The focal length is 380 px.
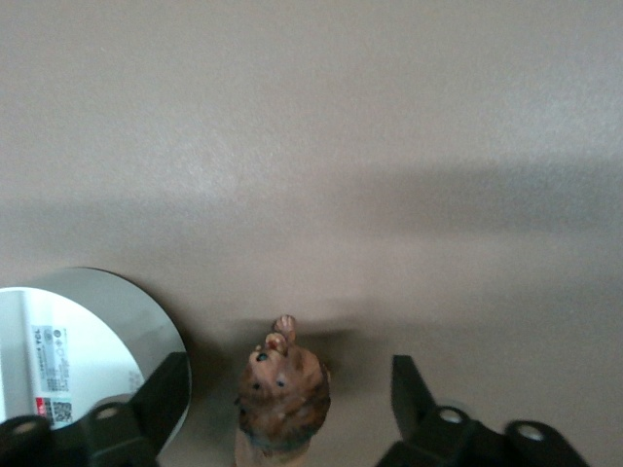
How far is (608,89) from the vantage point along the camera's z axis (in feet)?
0.508

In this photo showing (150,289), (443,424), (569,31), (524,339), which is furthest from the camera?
(150,289)

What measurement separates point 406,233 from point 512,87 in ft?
0.252

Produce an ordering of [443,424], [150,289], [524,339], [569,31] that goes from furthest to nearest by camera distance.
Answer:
1. [150,289]
2. [524,339]
3. [569,31]
4. [443,424]

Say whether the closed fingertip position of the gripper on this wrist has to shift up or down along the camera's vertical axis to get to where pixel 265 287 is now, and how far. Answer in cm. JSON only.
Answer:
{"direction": "up", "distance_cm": 3.7}

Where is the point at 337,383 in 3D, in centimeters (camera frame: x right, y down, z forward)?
(1.2, 7.4, 19.0)

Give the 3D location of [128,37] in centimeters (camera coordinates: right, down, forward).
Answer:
(-8.8, -9.5, 17.8)

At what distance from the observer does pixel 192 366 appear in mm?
200

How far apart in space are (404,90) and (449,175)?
0.042 meters

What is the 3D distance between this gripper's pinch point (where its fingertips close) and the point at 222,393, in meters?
0.057

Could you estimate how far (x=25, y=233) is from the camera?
0.660ft

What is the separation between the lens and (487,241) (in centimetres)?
17.0

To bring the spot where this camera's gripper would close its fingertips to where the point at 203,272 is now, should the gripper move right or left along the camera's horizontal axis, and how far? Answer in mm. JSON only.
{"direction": "left", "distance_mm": 46}

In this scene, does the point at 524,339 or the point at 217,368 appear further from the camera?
the point at 217,368

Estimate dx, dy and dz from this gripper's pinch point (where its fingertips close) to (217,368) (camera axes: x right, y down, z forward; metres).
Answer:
(-0.041, 0.007, 0.034)

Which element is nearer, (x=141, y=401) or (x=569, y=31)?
(x=141, y=401)

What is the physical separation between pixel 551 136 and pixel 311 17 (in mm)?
117

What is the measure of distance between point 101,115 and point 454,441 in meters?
0.202

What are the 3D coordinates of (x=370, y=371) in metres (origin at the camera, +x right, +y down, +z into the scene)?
(0.028, 0.066, 0.187)

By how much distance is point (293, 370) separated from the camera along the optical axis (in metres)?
0.123

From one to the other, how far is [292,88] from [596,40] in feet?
0.416

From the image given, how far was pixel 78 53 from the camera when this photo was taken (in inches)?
7.19

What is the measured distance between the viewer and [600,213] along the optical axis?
0.162 m

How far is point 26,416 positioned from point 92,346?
0.069m

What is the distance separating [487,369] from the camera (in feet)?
0.587

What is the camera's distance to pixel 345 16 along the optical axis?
164mm

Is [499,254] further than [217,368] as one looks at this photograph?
No
